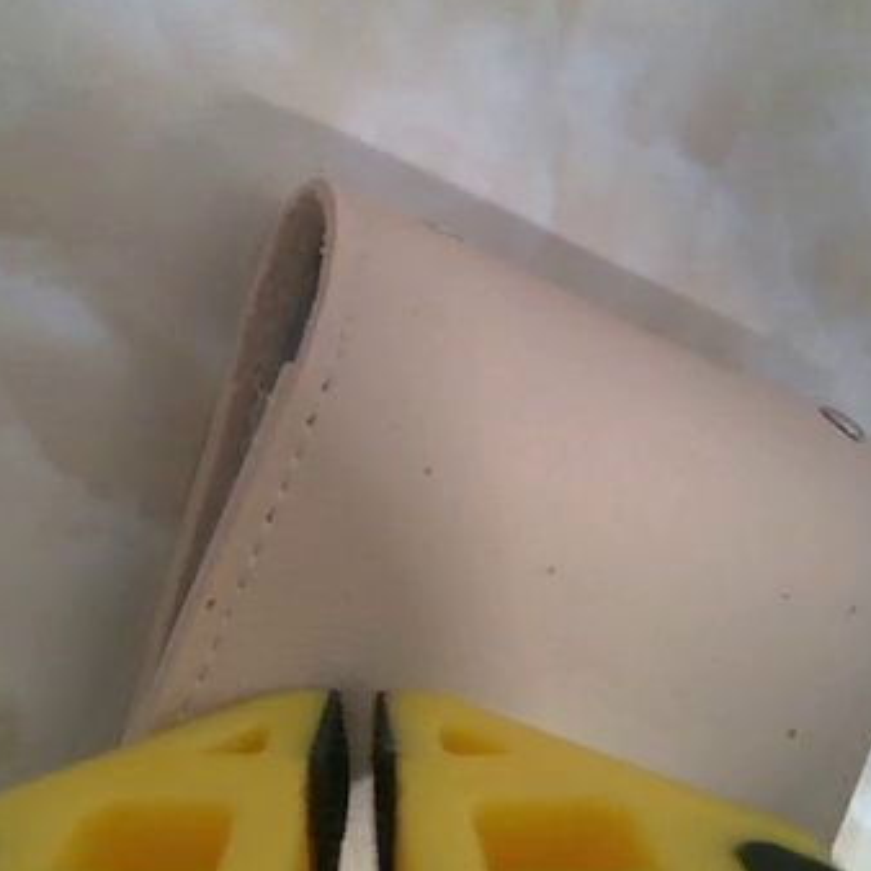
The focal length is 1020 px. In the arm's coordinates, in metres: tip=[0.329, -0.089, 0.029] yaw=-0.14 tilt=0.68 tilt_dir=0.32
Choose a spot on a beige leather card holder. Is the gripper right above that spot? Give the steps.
Beige leather card holder: pixel (568, 539)
Where the gripper would land: (352, 736)
Error right in the picture ≈ 0.023 m
Error up in the picture ≈ 0.015 m
Picture right, in the arm's axes = (cos(yaw), sin(yaw)) = (cos(-0.14), sin(-0.14)) = (0.990, -0.140)
Picture up, in the arm's axes = (-sin(yaw), cos(yaw)) = (0.140, 0.990)
Move = error right · picture right + error up · picture up = 0.023 · (0.990, -0.140) + 0.015 · (0.140, 0.990) = (0.025, 0.012) m
Goal = tip + move = (0.329, -0.089) + (0.025, 0.012) = (0.354, -0.077) m
Length of the move = √(0.025² + 0.012²) = 0.028 m
Lined up (within 0.02 m)? 0.028 ≥ 0.02, so no
